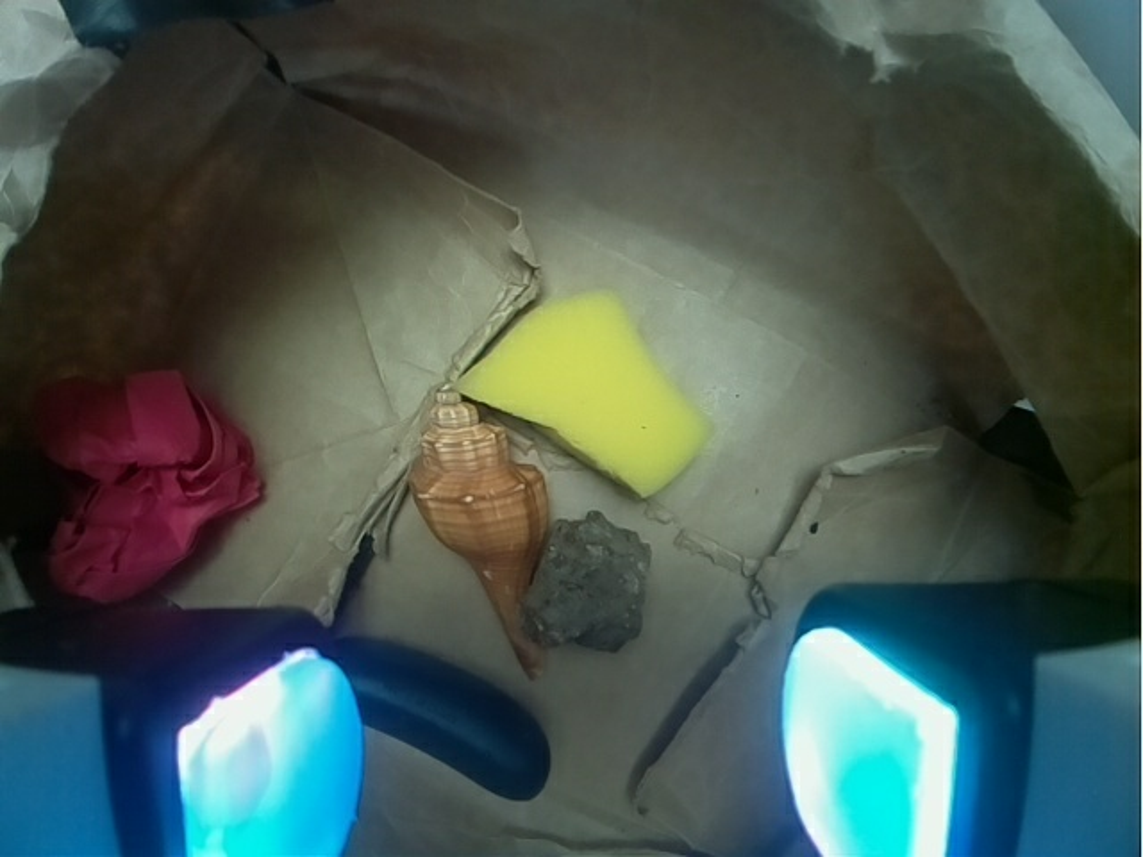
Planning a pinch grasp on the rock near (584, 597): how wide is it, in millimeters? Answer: approximately 28 mm
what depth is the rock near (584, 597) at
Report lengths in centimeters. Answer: approximately 14.7 cm
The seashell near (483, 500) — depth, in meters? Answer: approximately 0.145 m
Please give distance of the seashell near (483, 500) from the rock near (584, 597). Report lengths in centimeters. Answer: approximately 3.5 cm
